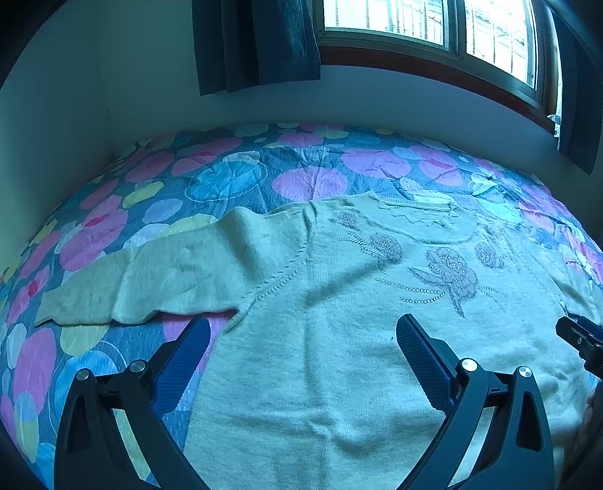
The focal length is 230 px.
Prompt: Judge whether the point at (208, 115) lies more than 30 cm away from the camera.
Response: Yes

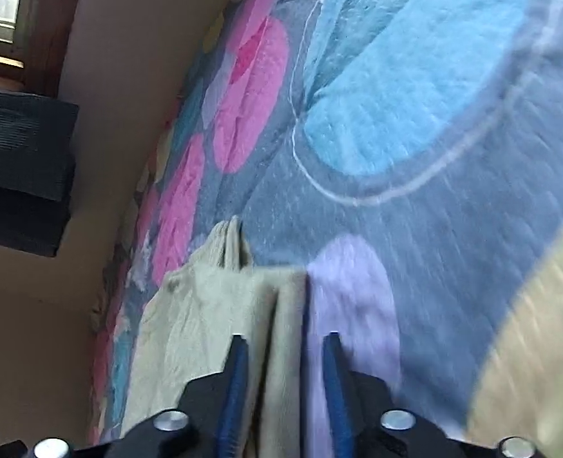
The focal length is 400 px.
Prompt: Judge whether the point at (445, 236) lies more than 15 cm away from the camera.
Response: No

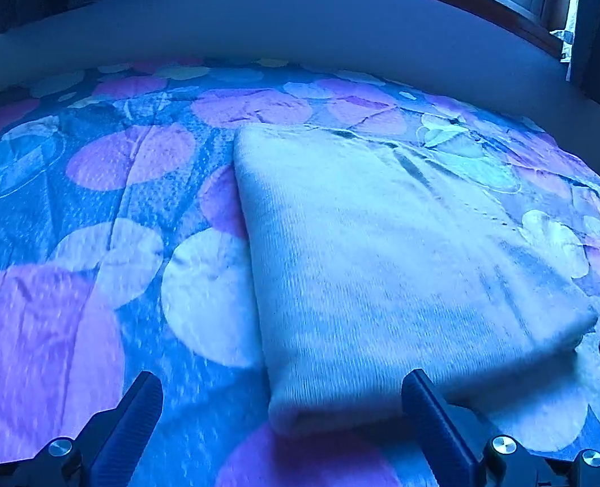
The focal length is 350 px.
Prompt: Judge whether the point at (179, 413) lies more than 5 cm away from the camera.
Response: Yes

